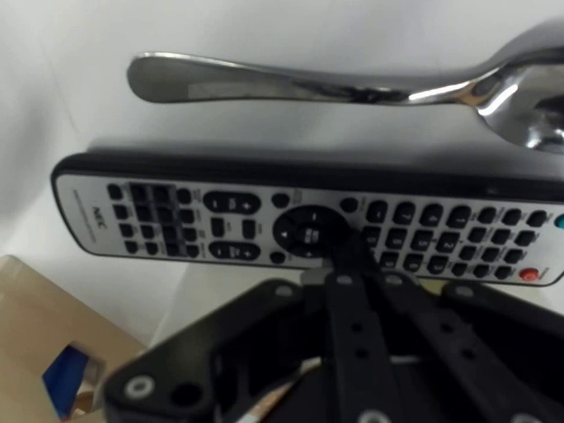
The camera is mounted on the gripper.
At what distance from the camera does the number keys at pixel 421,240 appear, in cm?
16.6cm
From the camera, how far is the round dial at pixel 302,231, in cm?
16.2cm
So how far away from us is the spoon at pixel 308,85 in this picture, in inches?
5.5in
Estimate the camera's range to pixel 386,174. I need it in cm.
15.9cm
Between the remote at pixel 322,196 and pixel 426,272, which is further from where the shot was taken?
pixel 426,272
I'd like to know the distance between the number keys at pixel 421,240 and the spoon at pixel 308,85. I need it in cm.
7.3cm
